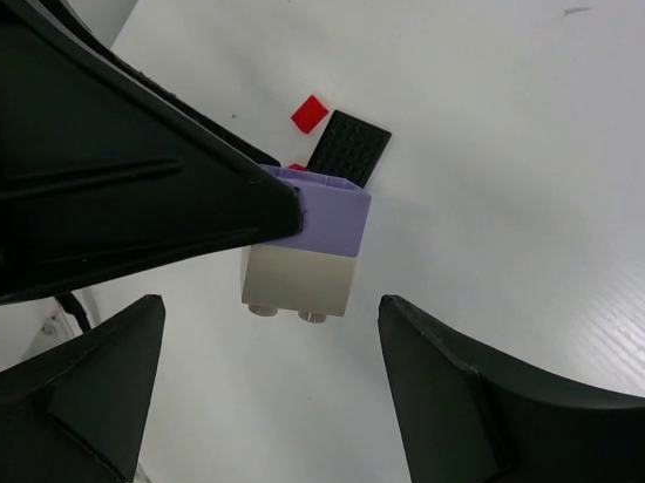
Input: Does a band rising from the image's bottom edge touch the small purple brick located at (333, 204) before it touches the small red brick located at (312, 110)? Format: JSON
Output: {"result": "yes"}
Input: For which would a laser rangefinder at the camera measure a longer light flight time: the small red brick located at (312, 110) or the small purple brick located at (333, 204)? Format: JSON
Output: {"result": "the small red brick"}
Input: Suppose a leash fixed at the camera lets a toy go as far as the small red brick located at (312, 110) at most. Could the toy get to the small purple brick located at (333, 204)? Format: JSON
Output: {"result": "yes"}
